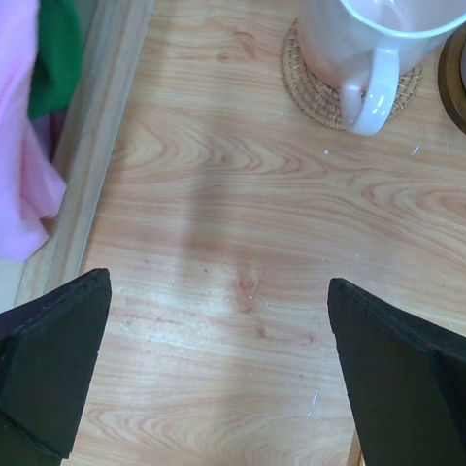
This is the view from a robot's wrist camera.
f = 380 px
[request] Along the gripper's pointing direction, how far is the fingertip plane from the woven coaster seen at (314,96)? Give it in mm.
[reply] Roughly 169 mm.
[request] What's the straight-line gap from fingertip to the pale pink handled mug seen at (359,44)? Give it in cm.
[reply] Roughly 14.5 cm.
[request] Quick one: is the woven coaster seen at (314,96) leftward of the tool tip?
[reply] No.
